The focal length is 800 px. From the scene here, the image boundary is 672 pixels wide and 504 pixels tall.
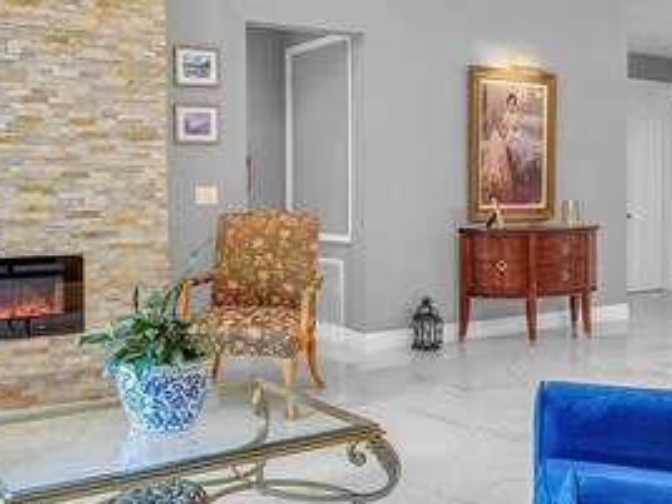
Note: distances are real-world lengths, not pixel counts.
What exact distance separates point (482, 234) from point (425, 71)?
49.6 inches

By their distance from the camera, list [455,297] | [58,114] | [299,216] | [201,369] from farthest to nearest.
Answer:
[455,297] → [299,216] → [58,114] → [201,369]

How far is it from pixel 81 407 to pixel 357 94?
3.66 metres

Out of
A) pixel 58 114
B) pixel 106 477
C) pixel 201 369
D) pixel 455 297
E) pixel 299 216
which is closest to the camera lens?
pixel 106 477

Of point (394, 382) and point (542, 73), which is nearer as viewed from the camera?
point (394, 382)

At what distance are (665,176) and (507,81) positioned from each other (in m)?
3.72

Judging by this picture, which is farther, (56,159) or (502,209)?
(502,209)

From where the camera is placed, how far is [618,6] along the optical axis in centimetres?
713

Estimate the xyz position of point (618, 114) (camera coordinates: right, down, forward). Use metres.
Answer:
(2.34, -1.20, 7.24)

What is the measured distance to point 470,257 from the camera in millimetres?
6169

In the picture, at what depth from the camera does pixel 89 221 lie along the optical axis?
4126mm

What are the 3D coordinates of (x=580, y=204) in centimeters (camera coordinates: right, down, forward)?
(196, -42, 702)

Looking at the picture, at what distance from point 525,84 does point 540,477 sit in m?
4.97

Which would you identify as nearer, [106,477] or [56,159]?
[106,477]

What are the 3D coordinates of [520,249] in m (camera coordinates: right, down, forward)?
(1.29, -0.04, 6.14)

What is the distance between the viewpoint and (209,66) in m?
4.84

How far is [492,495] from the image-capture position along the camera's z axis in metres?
3.19

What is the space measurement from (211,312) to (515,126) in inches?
129

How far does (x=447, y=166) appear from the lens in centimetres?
618

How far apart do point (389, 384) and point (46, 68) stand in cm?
264

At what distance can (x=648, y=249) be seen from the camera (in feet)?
30.5

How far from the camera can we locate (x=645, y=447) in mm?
2118

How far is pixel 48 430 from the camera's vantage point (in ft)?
7.96
